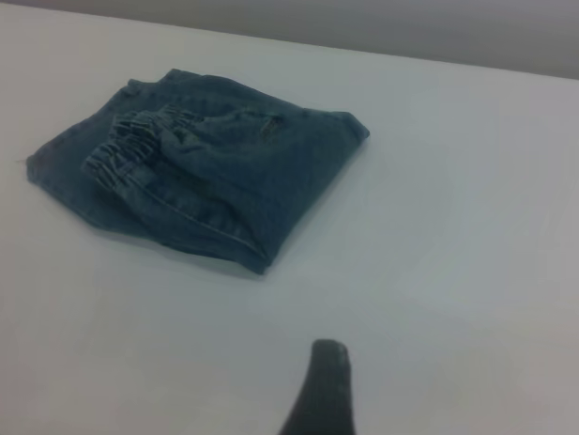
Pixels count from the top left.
Depth check: which is nearer the camera, the point at column 528, row 167 or the point at column 75, row 380?
The point at column 75, row 380
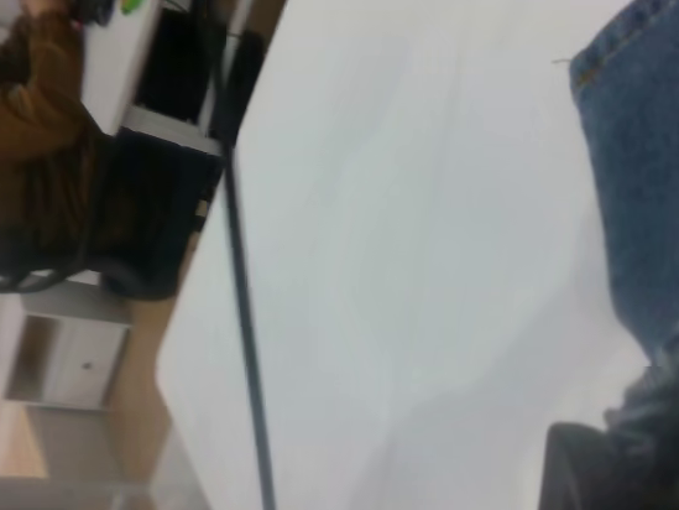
Depth check: which is nearer the camera, the point at column 194, row 448 or the point at column 390, row 89?
The point at column 390, row 89
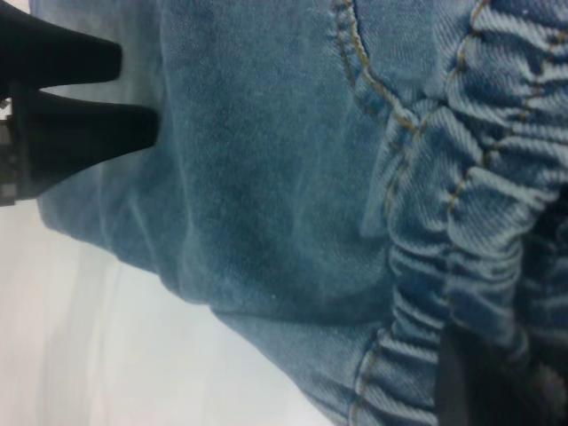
Depth check: which is nearer the camera, the point at column 257, row 394 or the point at column 127, row 404?
The point at column 257, row 394
